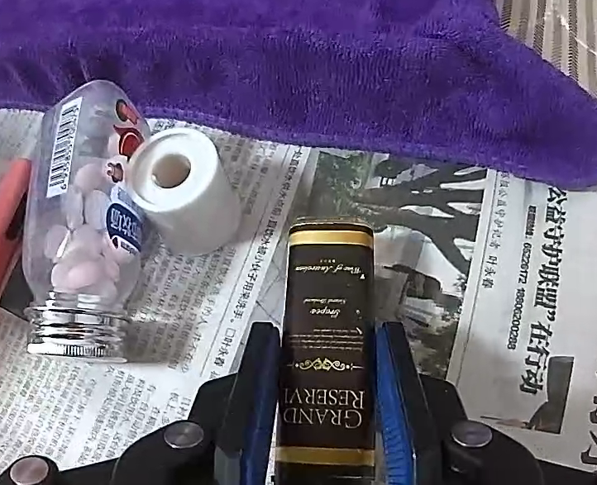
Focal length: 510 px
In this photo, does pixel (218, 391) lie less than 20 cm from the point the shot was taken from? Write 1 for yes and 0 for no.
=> 1
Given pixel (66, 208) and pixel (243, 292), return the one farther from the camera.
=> Pixel (243, 292)
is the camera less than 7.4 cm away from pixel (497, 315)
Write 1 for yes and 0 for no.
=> 0
